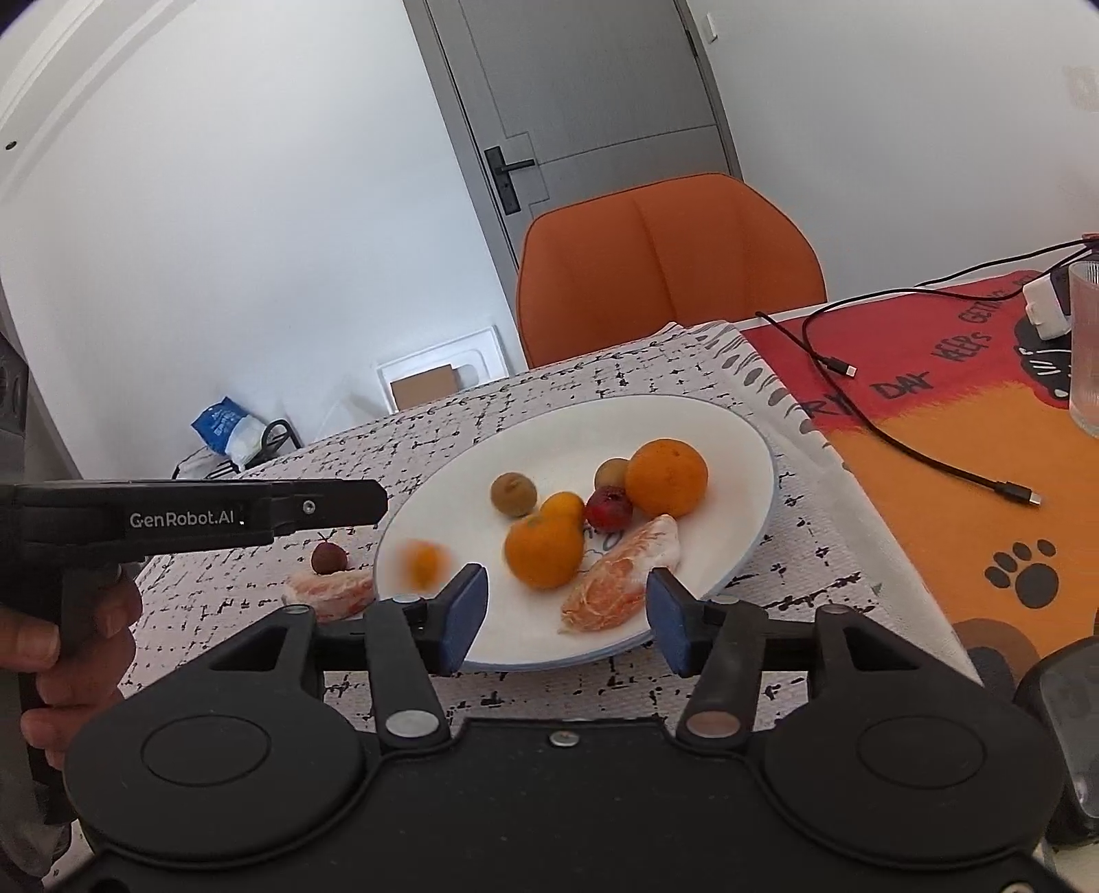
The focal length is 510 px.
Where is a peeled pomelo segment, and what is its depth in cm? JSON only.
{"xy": [621, 574], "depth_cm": 21.2}
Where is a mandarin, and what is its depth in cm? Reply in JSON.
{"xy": [544, 551], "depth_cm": 23.6}
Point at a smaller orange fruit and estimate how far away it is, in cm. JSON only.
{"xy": [562, 507], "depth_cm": 26.7}
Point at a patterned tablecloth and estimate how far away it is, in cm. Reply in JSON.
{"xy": [618, 371], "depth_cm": 45.7}
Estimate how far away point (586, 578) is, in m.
0.221
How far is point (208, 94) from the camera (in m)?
1.227
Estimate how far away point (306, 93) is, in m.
1.298
